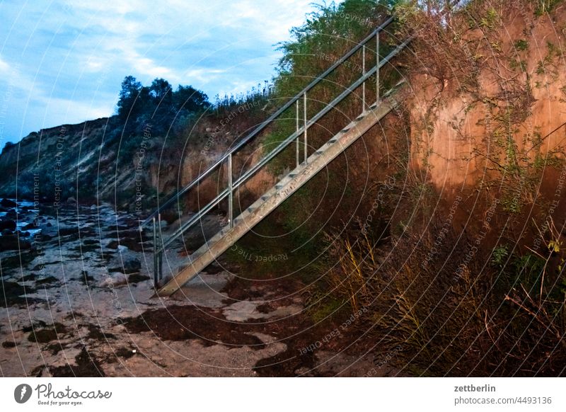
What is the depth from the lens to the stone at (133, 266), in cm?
1099.2
